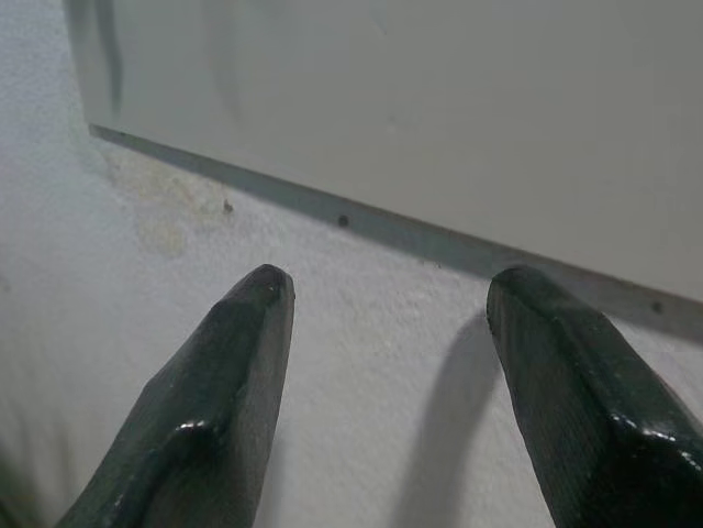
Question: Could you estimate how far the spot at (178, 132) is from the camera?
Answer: The distance between the lens and the spot at (178, 132) is 0.182 m.

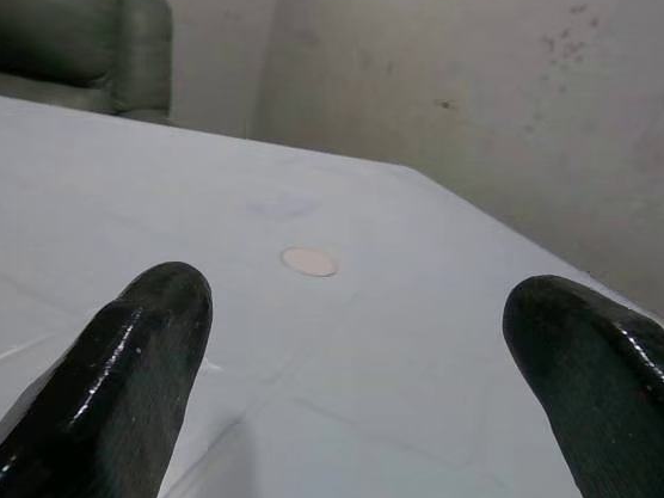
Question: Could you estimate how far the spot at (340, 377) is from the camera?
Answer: The distance between the lens and the spot at (340, 377) is 0.284 m.

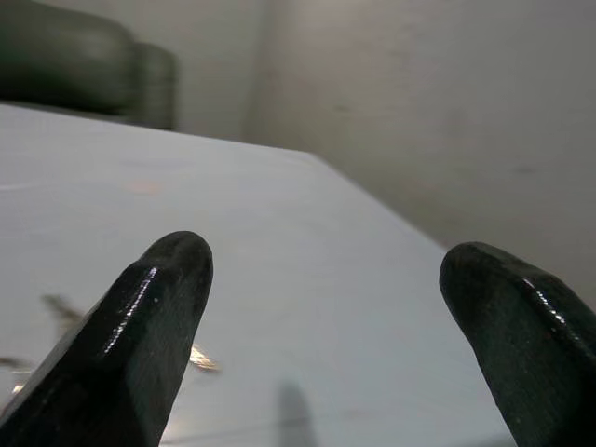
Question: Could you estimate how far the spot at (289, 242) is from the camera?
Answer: The distance between the lens and the spot at (289, 242) is 0.418 m.

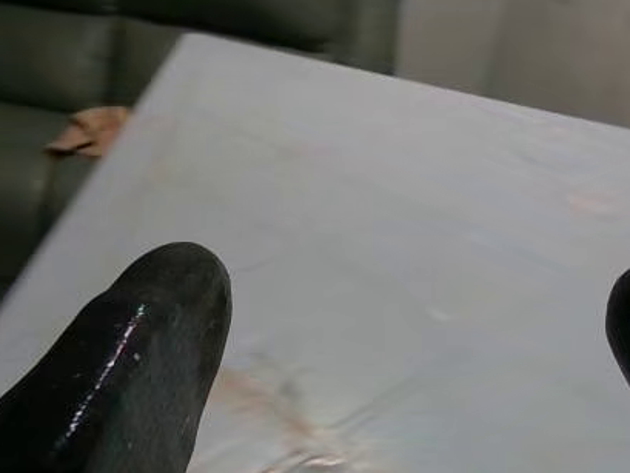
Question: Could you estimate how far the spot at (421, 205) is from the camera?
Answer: The distance between the lens and the spot at (421, 205) is 0.436 m.

